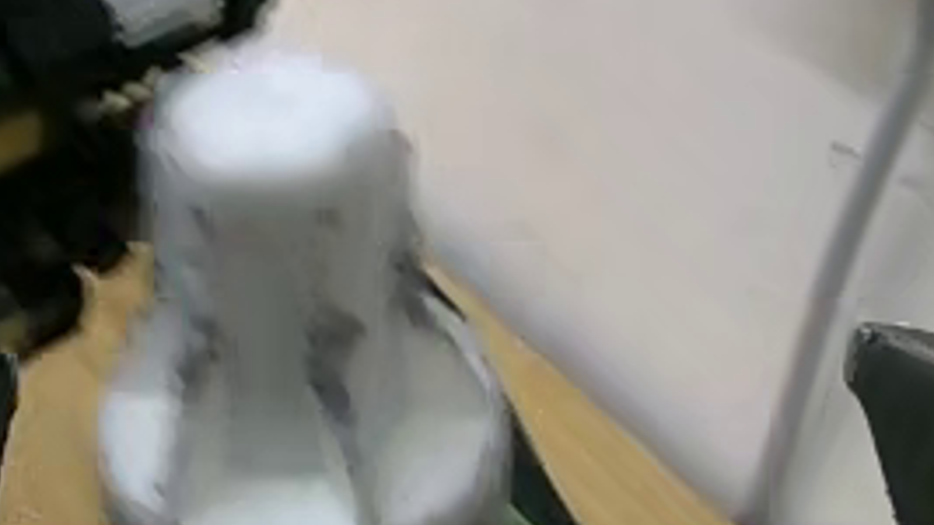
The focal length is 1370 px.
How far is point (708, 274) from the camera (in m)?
0.38
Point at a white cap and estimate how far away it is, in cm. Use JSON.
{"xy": [302, 425], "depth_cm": 9.8}
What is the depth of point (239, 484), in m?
0.10
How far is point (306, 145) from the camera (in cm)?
8.9
